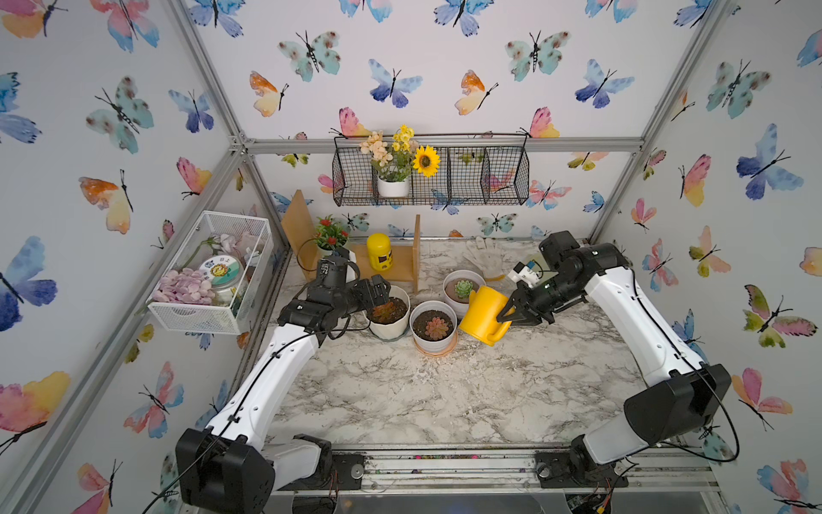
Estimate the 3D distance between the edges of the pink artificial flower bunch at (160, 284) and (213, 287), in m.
0.09
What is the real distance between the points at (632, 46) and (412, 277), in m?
0.81
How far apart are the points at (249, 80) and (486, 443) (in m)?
1.10
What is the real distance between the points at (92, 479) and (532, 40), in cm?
124.5
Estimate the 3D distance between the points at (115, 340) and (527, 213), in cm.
114.3
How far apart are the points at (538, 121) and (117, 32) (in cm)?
95.9
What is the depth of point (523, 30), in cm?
76.0
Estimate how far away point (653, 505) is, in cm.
71.8
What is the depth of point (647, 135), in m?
0.92
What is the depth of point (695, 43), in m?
0.76
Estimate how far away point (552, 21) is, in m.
0.74
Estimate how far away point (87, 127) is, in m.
0.56
